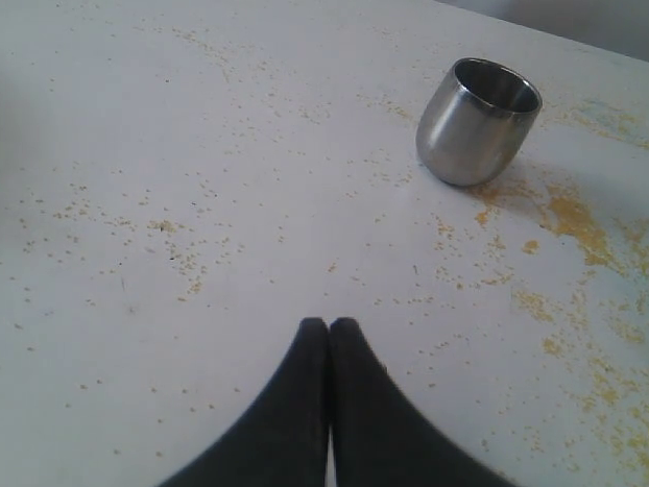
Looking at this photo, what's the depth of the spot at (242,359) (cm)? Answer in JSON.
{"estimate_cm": 24.3}
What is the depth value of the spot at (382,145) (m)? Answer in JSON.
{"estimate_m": 0.394}
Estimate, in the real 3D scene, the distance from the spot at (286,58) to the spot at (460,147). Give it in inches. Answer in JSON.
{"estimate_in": 7.4}
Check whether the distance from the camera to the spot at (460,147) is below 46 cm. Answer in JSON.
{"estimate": true}
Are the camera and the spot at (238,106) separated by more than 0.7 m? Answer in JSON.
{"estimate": false}
